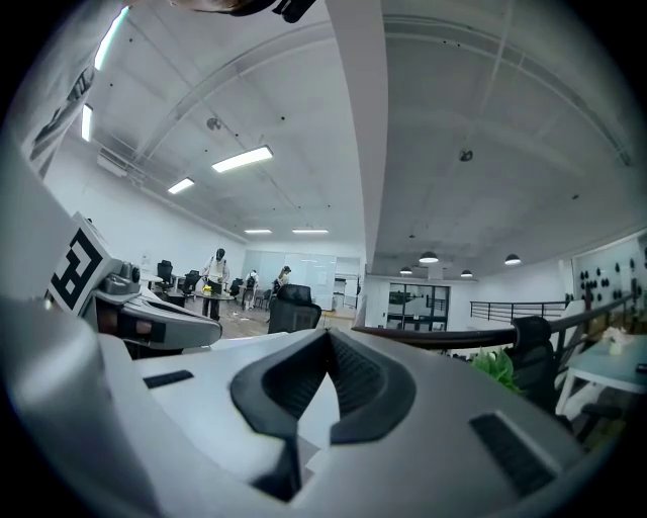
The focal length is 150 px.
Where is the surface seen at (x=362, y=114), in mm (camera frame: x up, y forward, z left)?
(845, 722, -201)

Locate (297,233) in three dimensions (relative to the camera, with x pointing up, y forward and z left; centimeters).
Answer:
(85.5, 609.9, 128.1)

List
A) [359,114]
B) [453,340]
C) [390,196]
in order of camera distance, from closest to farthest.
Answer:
[453,340] → [359,114] → [390,196]

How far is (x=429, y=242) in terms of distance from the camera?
5.321 m

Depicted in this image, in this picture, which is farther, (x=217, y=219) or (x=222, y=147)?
(x=217, y=219)

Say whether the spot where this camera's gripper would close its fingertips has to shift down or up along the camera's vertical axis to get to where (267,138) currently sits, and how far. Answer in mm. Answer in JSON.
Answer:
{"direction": "up", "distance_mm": 2257}

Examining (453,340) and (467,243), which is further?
(467,243)

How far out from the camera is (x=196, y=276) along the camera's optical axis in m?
3.726

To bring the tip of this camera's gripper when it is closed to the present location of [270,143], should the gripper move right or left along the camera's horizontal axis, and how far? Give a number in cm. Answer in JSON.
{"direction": "left", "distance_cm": 114.1}

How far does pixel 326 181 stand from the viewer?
3.608 meters

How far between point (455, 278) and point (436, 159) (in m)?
5.590

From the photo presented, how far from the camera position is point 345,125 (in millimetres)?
2087

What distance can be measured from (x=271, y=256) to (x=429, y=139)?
238.02 inches

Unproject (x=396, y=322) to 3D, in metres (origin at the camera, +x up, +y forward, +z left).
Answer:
(-2.938, 5.940, -2.913)

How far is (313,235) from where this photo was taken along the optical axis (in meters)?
5.997

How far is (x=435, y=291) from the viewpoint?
5862mm

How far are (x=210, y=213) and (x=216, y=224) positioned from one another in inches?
16.87

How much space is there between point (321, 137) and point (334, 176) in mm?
1110

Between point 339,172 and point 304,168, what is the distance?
2.598ft

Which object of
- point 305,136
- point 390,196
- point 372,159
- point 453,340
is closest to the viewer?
point 453,340

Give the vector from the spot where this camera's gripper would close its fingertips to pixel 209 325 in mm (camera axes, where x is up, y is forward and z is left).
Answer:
(-20, 18, 116)

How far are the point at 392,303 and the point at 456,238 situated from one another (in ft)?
12.031

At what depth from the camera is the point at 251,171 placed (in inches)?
129.88

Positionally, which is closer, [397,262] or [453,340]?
[453,340]

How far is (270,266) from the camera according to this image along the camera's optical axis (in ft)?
19.173

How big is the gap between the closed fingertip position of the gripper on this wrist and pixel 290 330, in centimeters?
141.9

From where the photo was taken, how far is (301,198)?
446.0 centimetres
